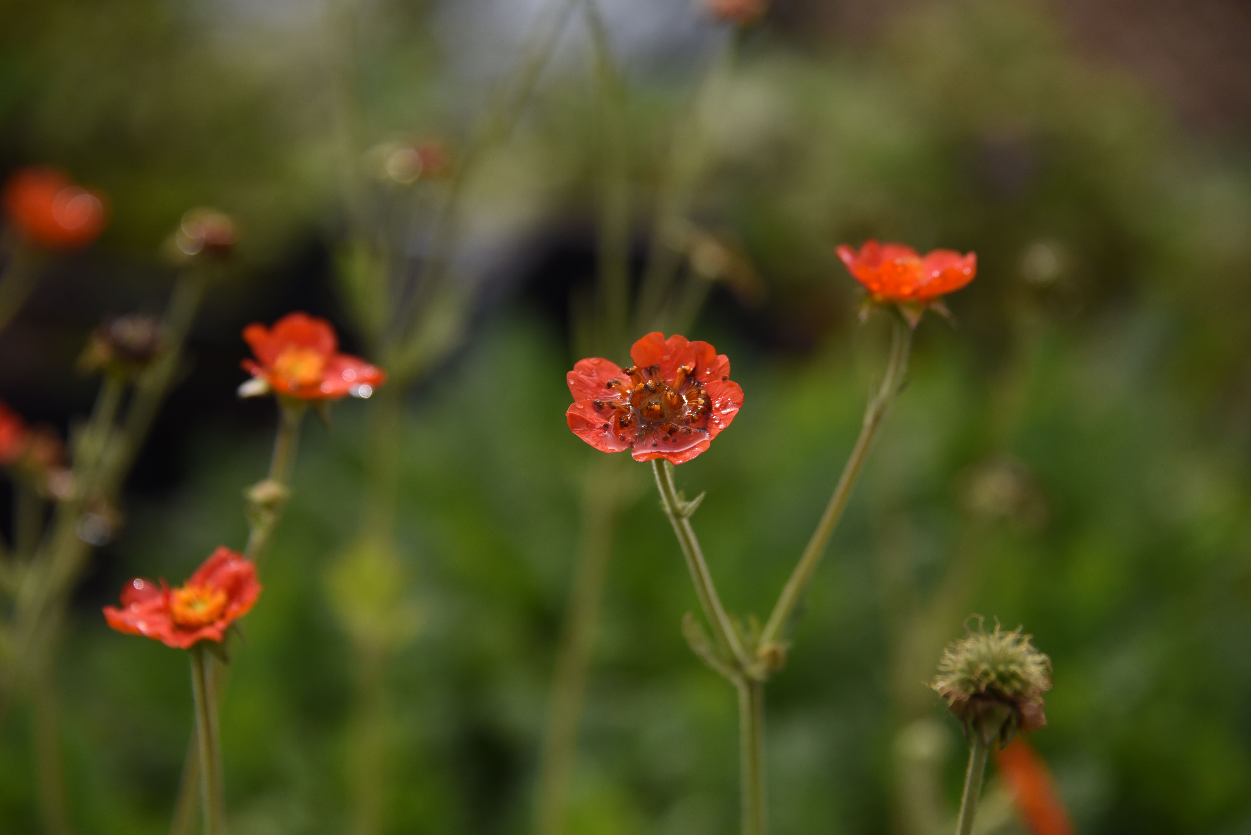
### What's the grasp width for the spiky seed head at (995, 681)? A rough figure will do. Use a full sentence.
Edge to edge, the spiky seed head at (995, 681) spans 2 cm.

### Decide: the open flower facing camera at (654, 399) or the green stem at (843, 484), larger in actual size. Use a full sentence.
When sizing up the open flower facing camera at (654, 399) and the green stem at (843, 484), the larger one is the green stem.

